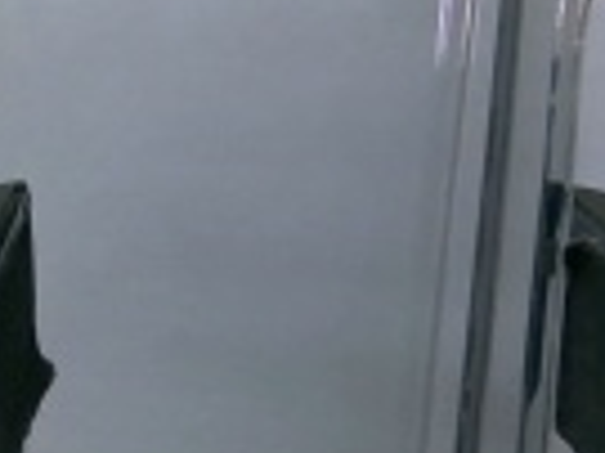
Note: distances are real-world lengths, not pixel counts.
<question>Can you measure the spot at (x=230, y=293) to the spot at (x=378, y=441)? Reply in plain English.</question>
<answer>1.4 inches or so.</answer>
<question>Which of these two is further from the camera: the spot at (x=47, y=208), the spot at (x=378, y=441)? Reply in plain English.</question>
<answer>The spot at (x=47, y=208), it's more distant.</answer>
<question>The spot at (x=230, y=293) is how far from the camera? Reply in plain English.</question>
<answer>5.6 inches or so.</answer>
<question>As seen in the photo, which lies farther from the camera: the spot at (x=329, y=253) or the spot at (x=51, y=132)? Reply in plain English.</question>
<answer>Probably the spot at (x=51, y=132).</answer>
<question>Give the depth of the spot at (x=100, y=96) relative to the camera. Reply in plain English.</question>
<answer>About 6.7 inches from the camera.</answer>
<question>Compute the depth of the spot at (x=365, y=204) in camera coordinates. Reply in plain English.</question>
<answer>I'd say 5.8 inches.</answer>
